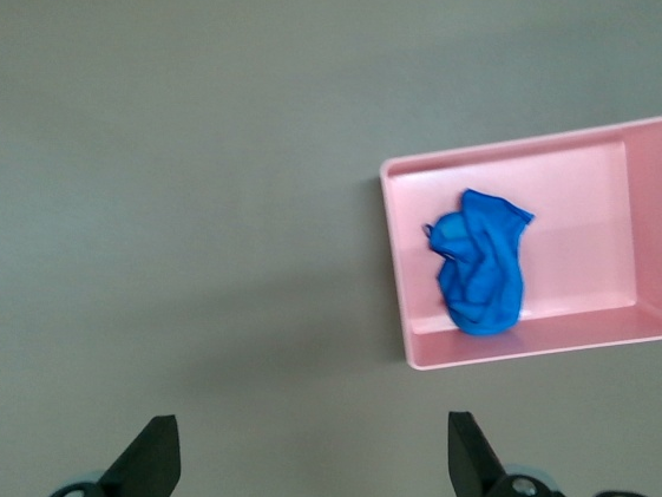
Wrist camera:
What distance is pixel (638,10) from the camera at in inches? Tell me briefly.
Roughly 21.2 inches from the viewpoint.
Roughly how far is the rag located at (482,278) from the pink bin located at (654,229) in the actual scene in inches? Tell me briefly.
Somewhere around 8.3 inches.
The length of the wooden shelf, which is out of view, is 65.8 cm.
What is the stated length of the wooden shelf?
The stated length of the wooden shelf is 65.8 cm.
Tell me the distance from the viewpoint to pixel (155,90). (Unit: inches) Tell me briefly.
The camera is 23.9 inches from pixel (155,90).
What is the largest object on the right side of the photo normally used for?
It is normally used for holding or storing items.
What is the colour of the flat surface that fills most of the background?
Grey
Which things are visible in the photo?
A pink bin, a blue cloth item and two black gripper fingers
What distance is the pink bin located at (654,229) from the camera at in inches? Tell me briefly.
Estimated at 21.0 inches.
